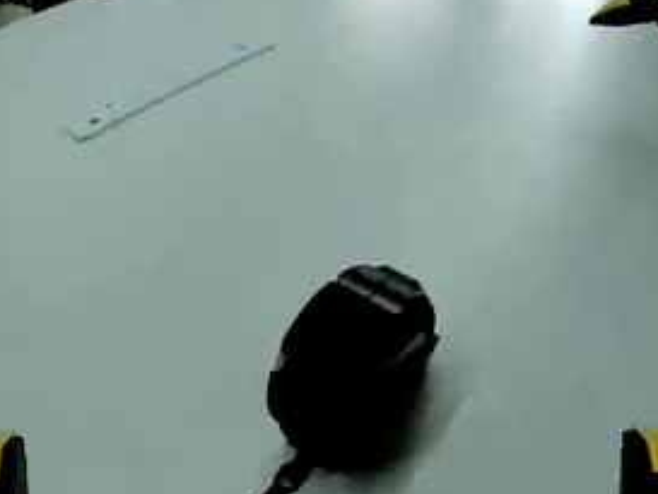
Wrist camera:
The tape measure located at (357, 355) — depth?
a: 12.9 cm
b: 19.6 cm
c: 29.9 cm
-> b: 19.6 cm
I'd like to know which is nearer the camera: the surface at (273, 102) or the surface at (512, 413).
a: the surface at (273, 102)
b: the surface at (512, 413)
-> b: the surface at (512, 413)
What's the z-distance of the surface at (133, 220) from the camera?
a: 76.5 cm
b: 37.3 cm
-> b: 37.3 cm
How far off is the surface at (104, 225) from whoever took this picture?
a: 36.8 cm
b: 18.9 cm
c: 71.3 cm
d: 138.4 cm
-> a: 36.8 cm
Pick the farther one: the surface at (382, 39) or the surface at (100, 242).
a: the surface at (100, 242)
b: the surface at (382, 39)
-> b: the surface at (382, 39)
